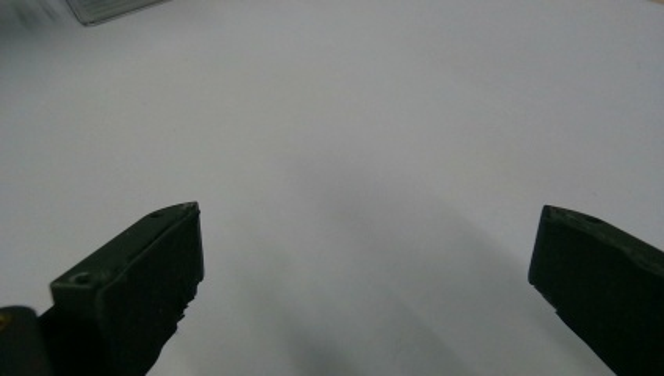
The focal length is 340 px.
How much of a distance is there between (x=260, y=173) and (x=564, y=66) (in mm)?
211

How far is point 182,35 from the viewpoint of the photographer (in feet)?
0.869

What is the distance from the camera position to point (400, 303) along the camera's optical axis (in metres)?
0.133

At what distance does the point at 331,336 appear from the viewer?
4.97 inches

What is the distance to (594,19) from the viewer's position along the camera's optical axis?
0.261 metres

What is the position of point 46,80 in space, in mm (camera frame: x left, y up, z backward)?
(198, 74, -234)

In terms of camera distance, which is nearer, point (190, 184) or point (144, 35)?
point (190, 184)

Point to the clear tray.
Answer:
(110,7)

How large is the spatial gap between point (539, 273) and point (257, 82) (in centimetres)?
19.4

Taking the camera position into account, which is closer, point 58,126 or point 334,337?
point 334,337

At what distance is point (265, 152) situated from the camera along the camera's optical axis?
0.607 feet

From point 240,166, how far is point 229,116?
0.042 metres

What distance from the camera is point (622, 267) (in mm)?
67

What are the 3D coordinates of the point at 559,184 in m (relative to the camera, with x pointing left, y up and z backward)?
(-0.112, 0.002, -0.166)

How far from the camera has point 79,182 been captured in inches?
6.95

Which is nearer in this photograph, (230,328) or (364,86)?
(230,328)

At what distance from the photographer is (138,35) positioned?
26.8 cm

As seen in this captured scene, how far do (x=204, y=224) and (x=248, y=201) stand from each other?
23 millimetres
